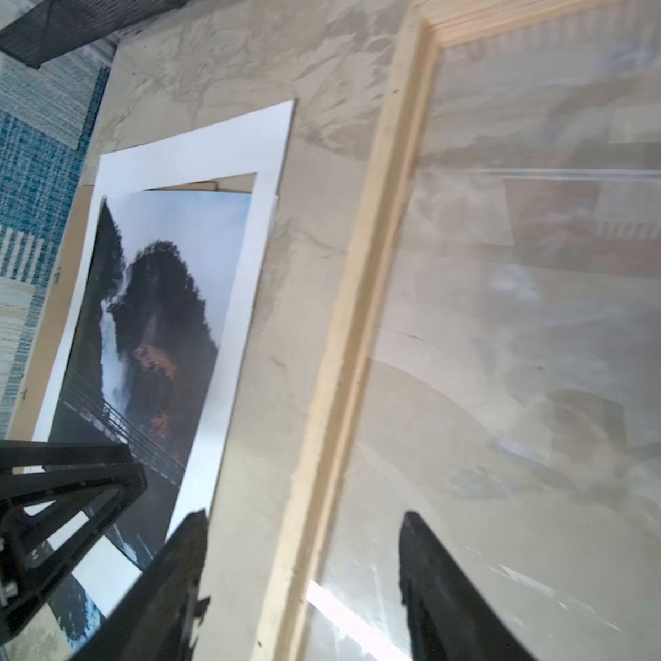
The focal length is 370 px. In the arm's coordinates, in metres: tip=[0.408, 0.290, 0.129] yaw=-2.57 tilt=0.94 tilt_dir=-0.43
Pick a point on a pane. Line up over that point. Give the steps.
Pane: pixel (596, 421)
Going straight down, the gripper lands at: (433, 491)
Error right in the picture ~ 0.068 m
Error up in the picture ~ 0.029 m
Picture right, in the arm's axes = (cos(yaw), sin(yaw)) = (cos(-2.57), sin(-2.57)) = (-0.841, -0.541)
Picture up, in the arm's axes = (-sin(yaw), cos(yaw)) = (0.541, -0.841)
Move = error right * picture right + error up * picture up = 0.068 * (-0.841, -0.541) + 0.029 * (0.541, -0.841) = (-0.041, -0.061) m
Goal = tip + move = (0.408, 0.290) + (-0.041, -0.061) = (0.367, 0.229) m
Length of the move = sqrt((-0.041)**2 + (-0.061)**2) = 0.073 m
Lined up to begin with (within 0.02 m)? 0.073 >= 0.02, so no
